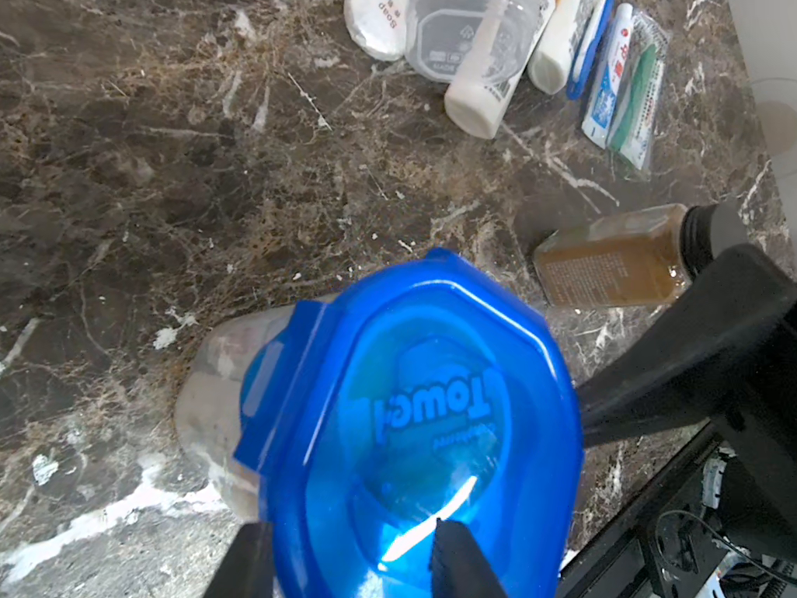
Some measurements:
Should the TCP slide left or right to align with the small brown jar seen at (612, 260)?
Answer:
right
Tell me if the tool tip is pointed at the round packet seen at (374, 14) with no more than 4 centimetres of miss.
Answer:
No
How much more must the gripper move forward for its fingers to be level with the small brown jar seen at (612, 260), in cm? Leave out the unit.
Answer:
20.3
find the forward offset of the round packet seen at (374, 14) from the fingertips along the gripper's pointing direction
Measure in cm. Leave out the unit.
Answer:
25.3
